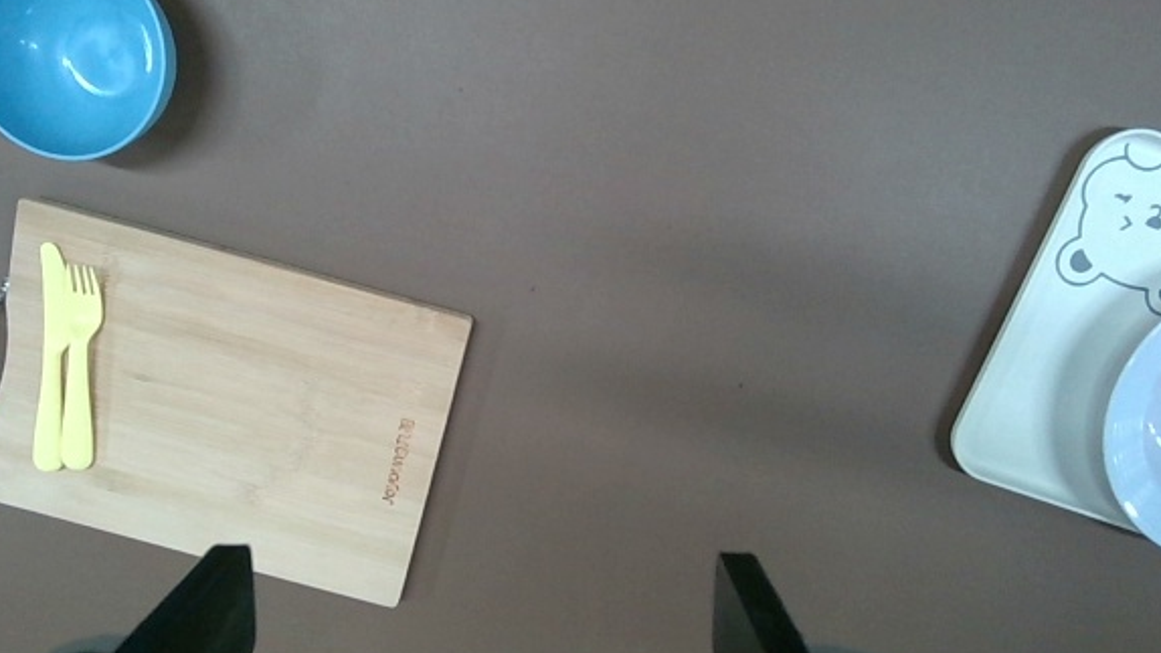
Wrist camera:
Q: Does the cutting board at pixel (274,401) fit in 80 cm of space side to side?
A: yes
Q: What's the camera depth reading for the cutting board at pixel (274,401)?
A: about 57 cm
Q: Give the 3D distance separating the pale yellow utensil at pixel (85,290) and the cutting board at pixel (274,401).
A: about 15 cm
